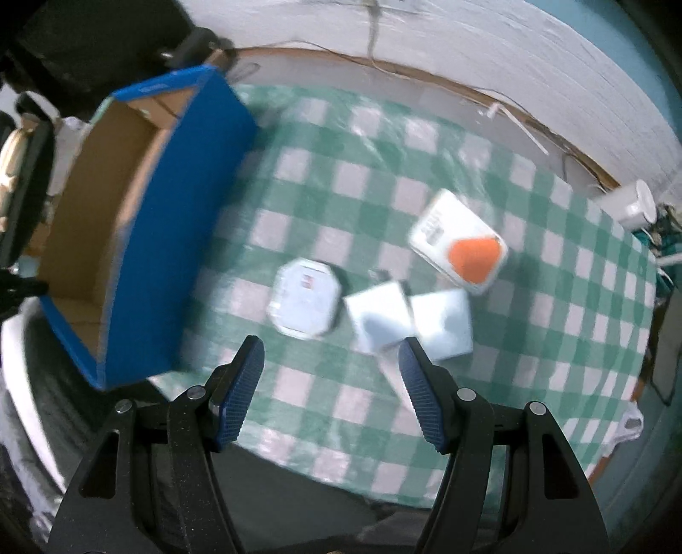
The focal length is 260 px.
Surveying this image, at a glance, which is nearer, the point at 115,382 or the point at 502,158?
the point at 115,382

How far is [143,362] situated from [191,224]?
0.475ft

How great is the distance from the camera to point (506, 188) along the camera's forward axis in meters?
0.218

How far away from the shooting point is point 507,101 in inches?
20.75

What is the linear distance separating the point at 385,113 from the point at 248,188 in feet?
0.538

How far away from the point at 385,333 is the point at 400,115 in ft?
0.717

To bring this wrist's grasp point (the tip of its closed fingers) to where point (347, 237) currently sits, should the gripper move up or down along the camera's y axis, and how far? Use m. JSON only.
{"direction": "up", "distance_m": 0.073}

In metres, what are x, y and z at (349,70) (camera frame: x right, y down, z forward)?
(0.065, -0.672, 0.666)

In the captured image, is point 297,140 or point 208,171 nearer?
point 208,171

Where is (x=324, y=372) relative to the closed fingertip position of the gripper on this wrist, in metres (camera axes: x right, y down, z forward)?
(-0.006, 0.054, 0.107)

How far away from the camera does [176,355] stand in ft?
0.816

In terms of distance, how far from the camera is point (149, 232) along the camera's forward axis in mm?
176

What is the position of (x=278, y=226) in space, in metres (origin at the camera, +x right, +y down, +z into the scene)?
(-0.048, -0.047, 0.241)

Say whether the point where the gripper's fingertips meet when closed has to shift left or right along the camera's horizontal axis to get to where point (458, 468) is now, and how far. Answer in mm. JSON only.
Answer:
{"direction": "right", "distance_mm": 29}

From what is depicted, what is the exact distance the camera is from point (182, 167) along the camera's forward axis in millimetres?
186

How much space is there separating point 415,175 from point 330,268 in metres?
0.126

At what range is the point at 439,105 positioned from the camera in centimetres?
61.5

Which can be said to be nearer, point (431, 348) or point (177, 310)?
point (431, 348)

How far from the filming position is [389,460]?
8.22 inches

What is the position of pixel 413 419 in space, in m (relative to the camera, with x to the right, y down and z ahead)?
(0.082, 0.140, 0.221)

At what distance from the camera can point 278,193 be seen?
0.793 feet

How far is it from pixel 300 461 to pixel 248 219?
0.247 metres

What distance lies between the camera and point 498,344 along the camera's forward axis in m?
0.222

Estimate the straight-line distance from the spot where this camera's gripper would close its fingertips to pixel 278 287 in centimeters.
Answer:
10.7

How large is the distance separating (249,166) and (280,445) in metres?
0.293
